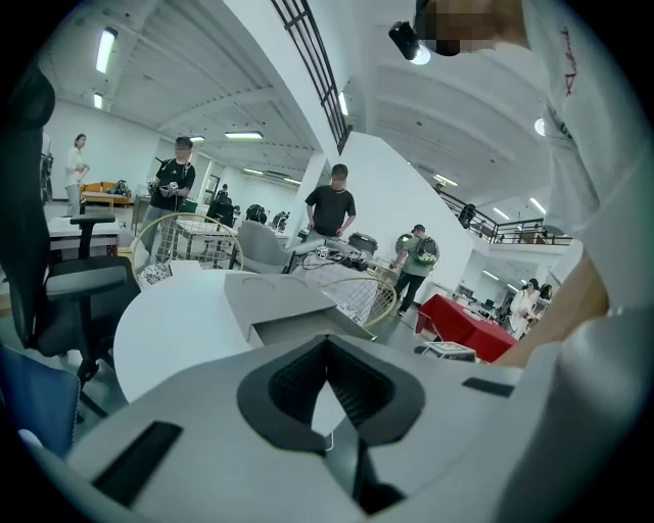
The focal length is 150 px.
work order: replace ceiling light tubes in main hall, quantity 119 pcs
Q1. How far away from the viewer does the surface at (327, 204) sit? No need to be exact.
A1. around 6 ft

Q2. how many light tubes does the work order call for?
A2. it calls for 119 pcs.

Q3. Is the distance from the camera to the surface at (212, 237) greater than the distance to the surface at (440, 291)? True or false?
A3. false

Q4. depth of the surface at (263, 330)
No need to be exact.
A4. around 1 ft

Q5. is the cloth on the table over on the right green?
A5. no, that cloth is red.

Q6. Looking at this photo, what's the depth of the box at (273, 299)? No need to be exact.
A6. around 1 ft

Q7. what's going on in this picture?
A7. a pair of dark gripper fingers points out over a white surface in a big white room, where people in dark and light clothes stand among chairs, netted hoops and a red-covered table.

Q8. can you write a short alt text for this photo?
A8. fisheye view from a gripper over a white round table, with several people standing around a large bright workspace.

